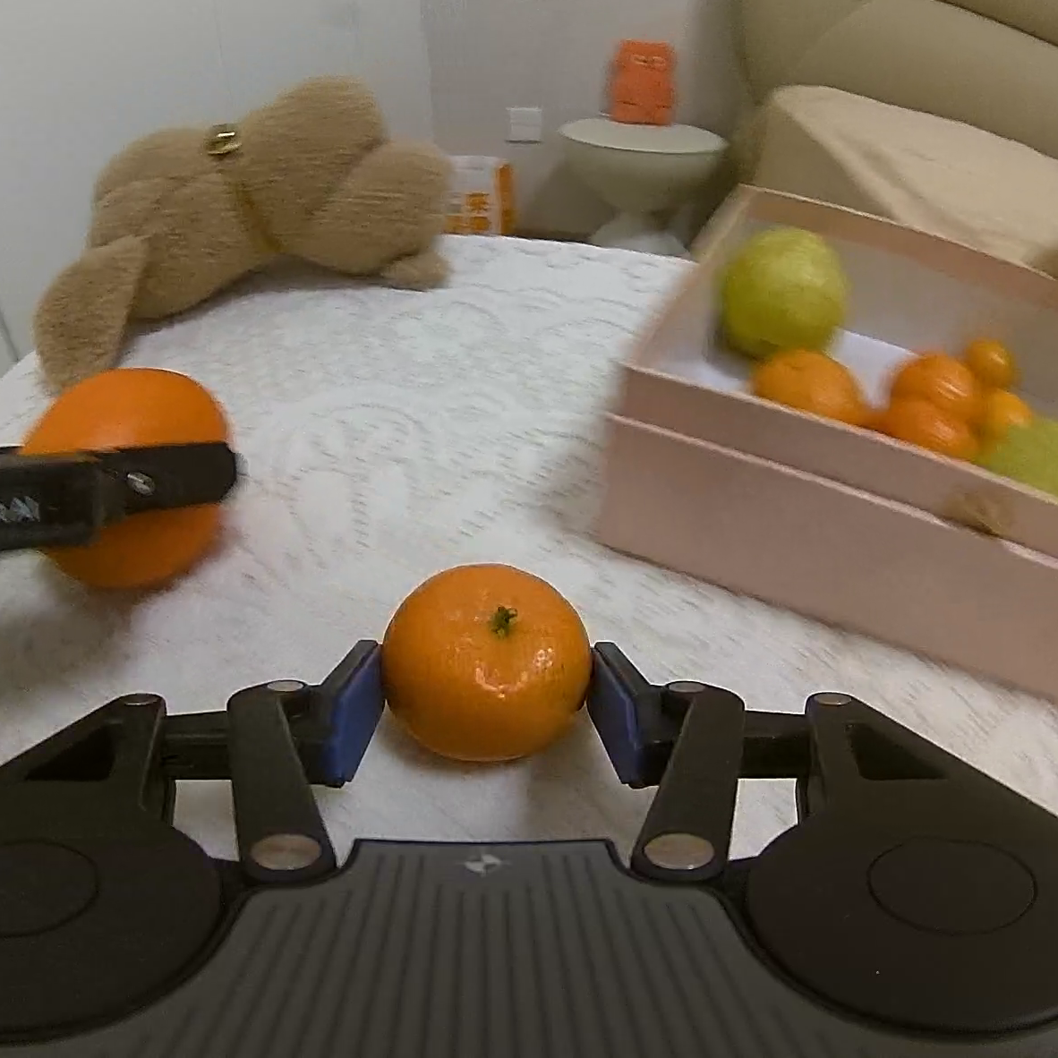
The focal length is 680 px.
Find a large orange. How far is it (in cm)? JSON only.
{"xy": [482, 652], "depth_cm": 12.6}
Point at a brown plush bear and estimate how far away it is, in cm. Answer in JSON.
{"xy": [308, 179], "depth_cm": 32.5}
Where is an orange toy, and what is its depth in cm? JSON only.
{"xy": [642, 73], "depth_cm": 135.9}
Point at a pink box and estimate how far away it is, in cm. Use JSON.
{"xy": [821, 518], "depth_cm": 17.5}
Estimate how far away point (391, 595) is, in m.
0.21
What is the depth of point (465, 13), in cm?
145.4
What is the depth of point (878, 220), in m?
0.28
